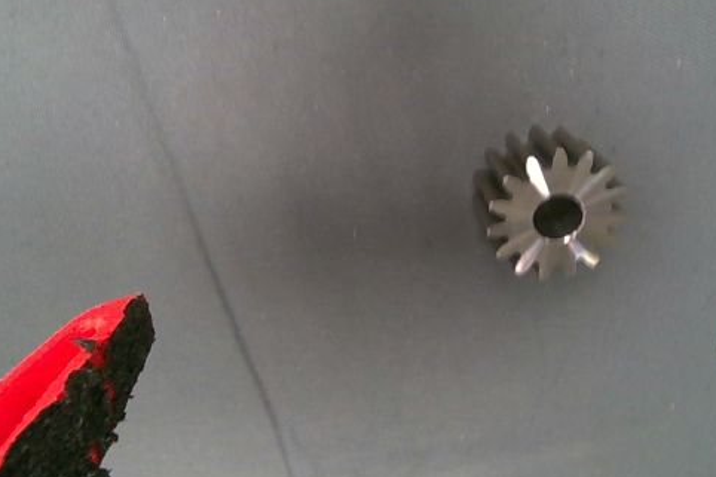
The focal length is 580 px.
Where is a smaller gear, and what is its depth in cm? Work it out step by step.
Pixel: (547, 195)
Opposite edges: (533, 128), (571, 273)
Size in the image = sqrt((571 - 533)^2 + (273 - 128)^2) = 150 px
Actual size: about 4.8 cm
Distance = focal length * actual size / size in the image = 580 * 4.8 / 150 = 18.6 cm
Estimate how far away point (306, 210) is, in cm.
19.6
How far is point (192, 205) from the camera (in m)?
0.195
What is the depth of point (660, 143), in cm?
19.3
